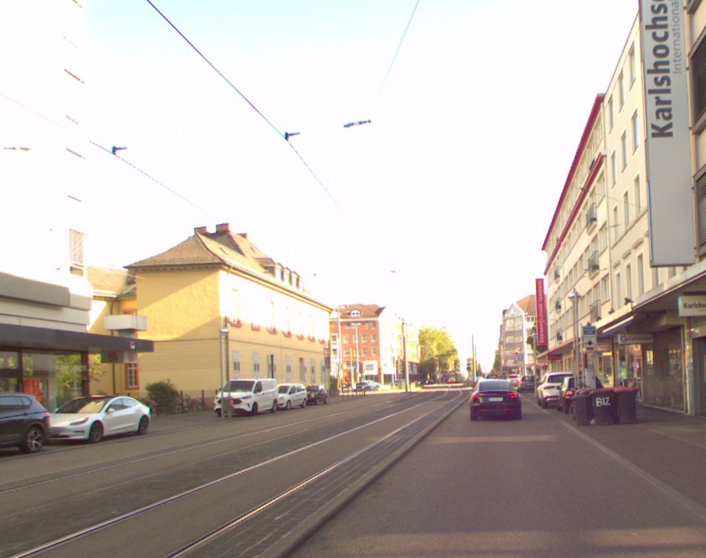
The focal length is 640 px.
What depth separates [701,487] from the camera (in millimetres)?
7140

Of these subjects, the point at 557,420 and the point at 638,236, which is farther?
the point at 638,236

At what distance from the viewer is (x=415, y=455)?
12184mm

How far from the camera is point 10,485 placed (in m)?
11.1

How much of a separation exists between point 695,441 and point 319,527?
8961mm

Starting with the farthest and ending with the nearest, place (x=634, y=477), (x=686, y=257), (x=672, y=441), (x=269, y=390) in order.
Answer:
(x=269, y=390)
(x=686, y=257)
(x=672, y=441)
(x=634, y=477)

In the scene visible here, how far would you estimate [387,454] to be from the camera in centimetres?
1201

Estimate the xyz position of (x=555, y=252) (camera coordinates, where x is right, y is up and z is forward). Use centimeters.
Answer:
(1930, 262, 5872)

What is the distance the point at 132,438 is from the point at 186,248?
2270 cm

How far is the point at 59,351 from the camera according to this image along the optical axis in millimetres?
27928

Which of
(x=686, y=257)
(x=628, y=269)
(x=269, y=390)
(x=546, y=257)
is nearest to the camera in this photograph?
(x=686, y=257)

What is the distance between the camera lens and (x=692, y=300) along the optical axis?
14956mm

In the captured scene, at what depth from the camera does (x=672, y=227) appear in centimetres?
1788

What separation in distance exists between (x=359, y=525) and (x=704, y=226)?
15.3 meters

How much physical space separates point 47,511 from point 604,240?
3232cm

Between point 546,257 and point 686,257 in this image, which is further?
point 546,257

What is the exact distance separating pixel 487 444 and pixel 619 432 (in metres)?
3.66

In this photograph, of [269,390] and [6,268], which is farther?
[269,390]

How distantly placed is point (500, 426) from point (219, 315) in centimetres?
2666

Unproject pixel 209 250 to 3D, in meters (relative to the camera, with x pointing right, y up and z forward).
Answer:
(-8.54, 1.58, 44.09)

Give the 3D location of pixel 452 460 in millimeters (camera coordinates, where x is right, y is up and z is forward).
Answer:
(1816, -3226, 11122)

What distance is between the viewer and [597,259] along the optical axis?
37.5m

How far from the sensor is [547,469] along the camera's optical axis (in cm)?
963
